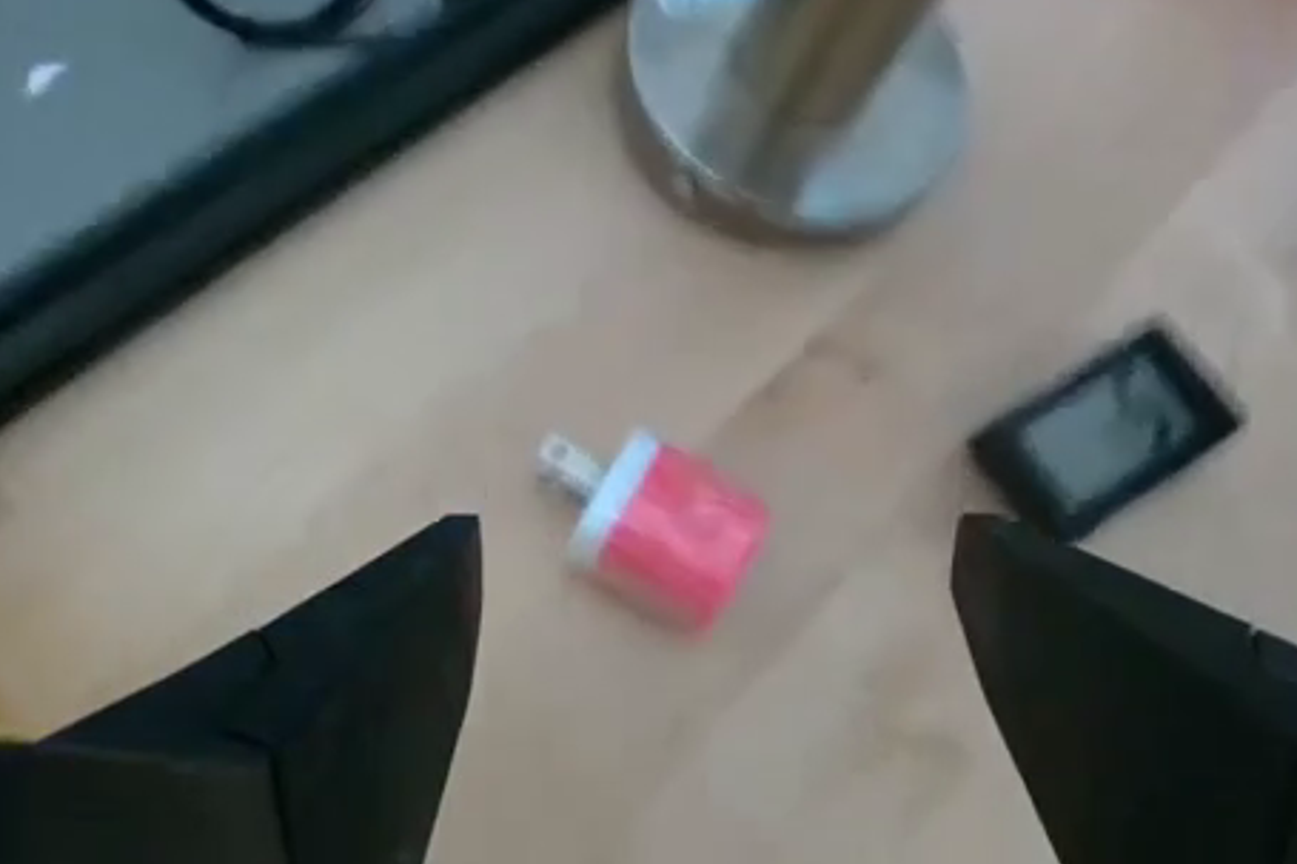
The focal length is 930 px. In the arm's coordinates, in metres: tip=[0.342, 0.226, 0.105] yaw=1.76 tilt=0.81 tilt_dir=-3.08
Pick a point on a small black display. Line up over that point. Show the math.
Small black display: at (1138, 414)
Spot straight below the gripper: (616, 672)
Offset right in the picture ≈ 0.128 m
Offset up in the picture ≈ 0.061 m
Picture right, in the arm's axes = (cos(yaw), sin(yaw)) = (cos(1.76), sin(1.76)) = (-0.188, 0.982)
Picture up, in the arm's axes = (-sin(yaw), cos(yaw)) = (-0.982, -0.188)
Move = offset right × picture right + offset up × picture up = 0.128 × (-0.188, 0.982) + 0.061 × (-0.982, -0.188) = (-0.084, 0.114) m
Target = tip + move = (0.342, 0.226) + (-0.084, 0.114) = (0.258, 0.340) m
Length of the move = √((-0.084)² + 0.114²) = 0.142 m
Lined up before the move (within 0.02 m)? 0.142 ≥ 0.02, so no
